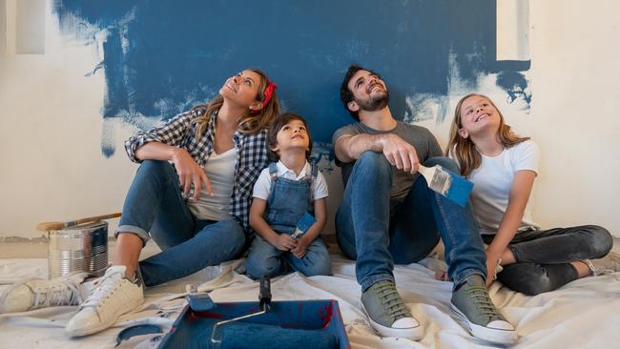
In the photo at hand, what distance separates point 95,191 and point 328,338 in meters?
1.42

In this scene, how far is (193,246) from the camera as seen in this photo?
130 cm

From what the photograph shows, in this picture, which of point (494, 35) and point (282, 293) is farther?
point (494, 35)

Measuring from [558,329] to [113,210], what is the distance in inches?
65.6

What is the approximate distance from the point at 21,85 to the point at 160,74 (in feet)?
1.95

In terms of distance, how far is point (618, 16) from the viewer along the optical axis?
1806 millimetres

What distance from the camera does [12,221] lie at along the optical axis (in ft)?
5.89

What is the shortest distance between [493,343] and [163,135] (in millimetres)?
1144

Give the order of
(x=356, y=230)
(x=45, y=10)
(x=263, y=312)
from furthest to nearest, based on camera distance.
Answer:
(x=45, y=10)
(x=356, y=230)
(x=263, y=312)

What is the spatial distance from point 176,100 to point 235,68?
29 centimetres

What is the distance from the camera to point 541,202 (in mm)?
1836

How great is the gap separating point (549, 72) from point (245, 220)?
4.79ft

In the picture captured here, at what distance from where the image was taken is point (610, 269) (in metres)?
1.42

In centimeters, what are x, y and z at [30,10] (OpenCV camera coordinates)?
(-120, -71, 178)

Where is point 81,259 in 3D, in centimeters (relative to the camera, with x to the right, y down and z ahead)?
(-72, 27, 131)

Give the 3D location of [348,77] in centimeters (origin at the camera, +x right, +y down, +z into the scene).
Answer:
(16, -40, 171)

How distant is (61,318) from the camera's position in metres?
1.04

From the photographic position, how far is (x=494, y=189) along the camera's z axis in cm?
140

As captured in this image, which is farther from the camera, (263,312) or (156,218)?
(156,218)

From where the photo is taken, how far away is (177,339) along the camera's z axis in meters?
0.82

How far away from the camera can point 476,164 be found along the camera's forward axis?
140cm

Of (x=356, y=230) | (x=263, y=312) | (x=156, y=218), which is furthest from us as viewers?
(x=156, y=218)

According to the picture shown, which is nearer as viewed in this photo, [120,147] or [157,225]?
[157,225]
